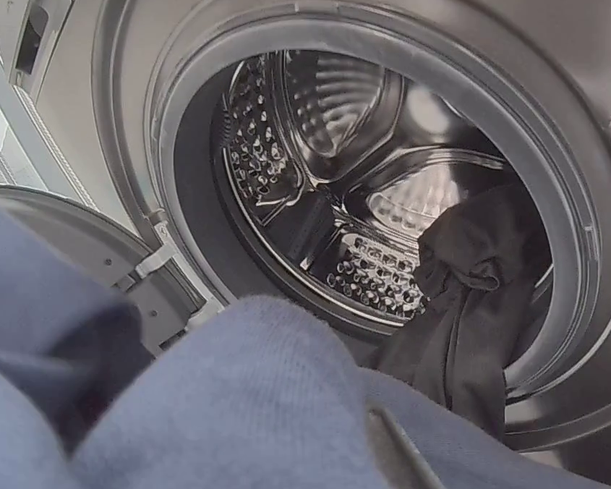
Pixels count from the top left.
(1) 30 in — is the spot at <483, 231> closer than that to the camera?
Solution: Yes
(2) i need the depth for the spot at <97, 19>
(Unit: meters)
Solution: 0.214 m, roughly.
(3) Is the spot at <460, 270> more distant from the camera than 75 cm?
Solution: No
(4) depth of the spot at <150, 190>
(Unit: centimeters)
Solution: Estimated at 33.6 cm.
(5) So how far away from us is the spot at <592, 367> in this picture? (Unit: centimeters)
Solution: 19.0 cm or so.
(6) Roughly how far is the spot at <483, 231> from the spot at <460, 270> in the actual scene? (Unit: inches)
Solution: Around 1.9 in, point to point.
